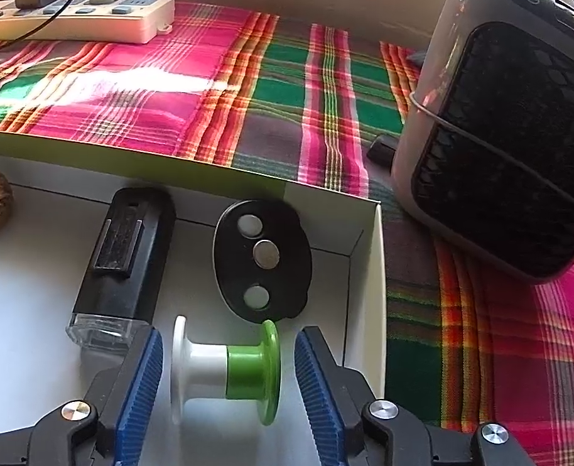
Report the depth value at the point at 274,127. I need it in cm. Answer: The camera is 23 centimeters from the point at 274,127.
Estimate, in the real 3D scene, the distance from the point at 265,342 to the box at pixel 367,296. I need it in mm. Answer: 46 millimeters or so.
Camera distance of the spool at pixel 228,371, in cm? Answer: 10 centimeters.
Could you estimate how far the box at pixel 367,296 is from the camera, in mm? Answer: Around 135 millimeters.
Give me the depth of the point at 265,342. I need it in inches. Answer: Maybe 4 inches.
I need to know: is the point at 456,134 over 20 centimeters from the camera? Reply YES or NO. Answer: NO
